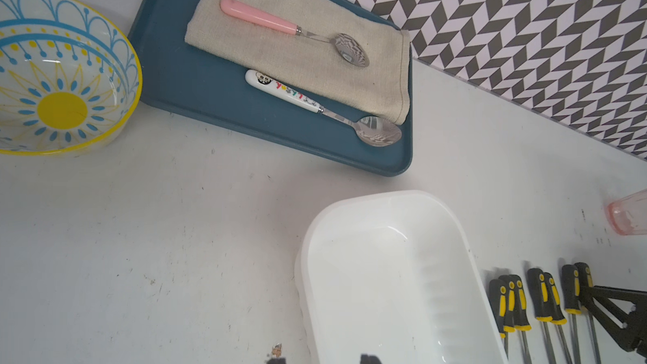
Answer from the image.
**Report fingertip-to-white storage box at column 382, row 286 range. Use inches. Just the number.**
8.5

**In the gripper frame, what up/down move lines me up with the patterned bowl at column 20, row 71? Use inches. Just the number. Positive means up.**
3.1

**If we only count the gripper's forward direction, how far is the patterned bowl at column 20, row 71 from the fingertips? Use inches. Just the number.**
7.5

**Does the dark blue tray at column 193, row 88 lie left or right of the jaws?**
left

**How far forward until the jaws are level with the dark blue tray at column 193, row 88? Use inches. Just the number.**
9.7

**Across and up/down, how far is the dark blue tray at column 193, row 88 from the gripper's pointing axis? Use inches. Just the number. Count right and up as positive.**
[-4.6, 2.4]

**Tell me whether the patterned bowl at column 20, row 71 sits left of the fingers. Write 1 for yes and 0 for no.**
1

